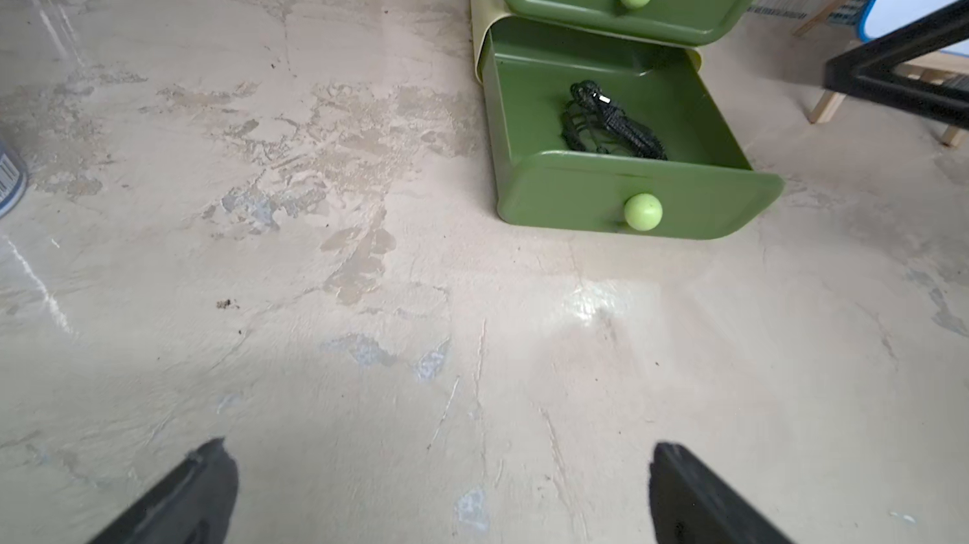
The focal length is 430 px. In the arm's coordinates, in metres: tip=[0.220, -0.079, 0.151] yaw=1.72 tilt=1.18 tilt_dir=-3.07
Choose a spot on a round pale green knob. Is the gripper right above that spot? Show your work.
Round pale green knob: pixel (641, 211)
Going straight down, the gripper lands at: (389, 541)
Offset right in the picture ~ 0.151 m
Offset up in the picture ~ 0.169 m
Picture right, in the arm's axes = (cos(yaw), sin(yaw)) = (cos(1.72), sin(1.72)) = (-0.149, 0.989)
Picture up, in the arm's axes = (-sin(yaw), cos(yaw)) = (-0.989, -0.149)
Move = offset right * picture right + offset up * picture up = 0.151 * (-0.149, 0.989) + 0.169 * (-0.989, -0.149) = (-0.190, 0.124) m
Goal = tip + move = (0.220, -0.079) + (-0.190, 0.124) = (0.030, 0.045) m
Distance to move = sqrt((-0.190)**2 + 0.124**2) = 0.227 m
Lined up (within 0.02 m)? 0.227 >= 0.02, so no
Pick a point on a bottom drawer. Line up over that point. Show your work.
Bottom drawer: pixel (559, 187)
Going straight down, the gripper lands at: (389, 541)
Offset right in the picture ~ 0.093 m
Offset up in the picture ~ 0.178 m
Picture right, in the arm's axes = (cos(yaw), sin(yaw)) = (cos(1.72), sin(1.72)) = (-0.149, 0.989)
Picture up, in the arm's axes = (-sin(yaw), cos(yaw)) = (-0.989, -0.149)
Move = offset right * picture right + offset up * picture up = 0.093 * (-0.149, 0.989) + 0.178 * (-0.989, -0.149) = (-0.190, 0.065) m
Goal = tip + move = (0.220, -0.079) + (-0.190, 0.065) = (0.030, -0.014) m
Distance to move = sqrt((-0.190)**2 + 0.065**2) = 0.201 m
Lined up to begin with (within 0.02 m)? 0.201 >= 0.02, so no
